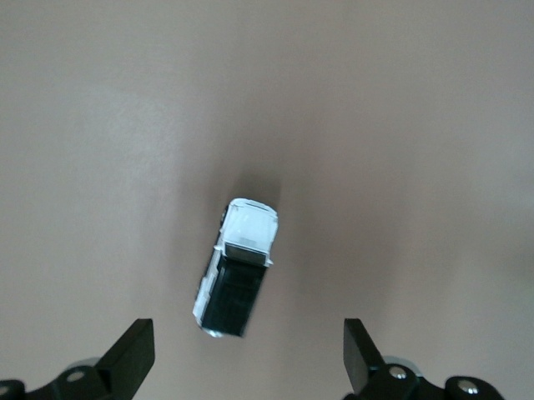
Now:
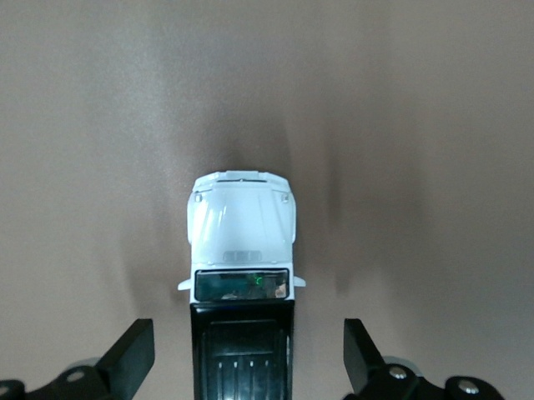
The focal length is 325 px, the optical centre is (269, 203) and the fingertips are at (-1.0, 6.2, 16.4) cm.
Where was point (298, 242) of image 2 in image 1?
[274, 244]
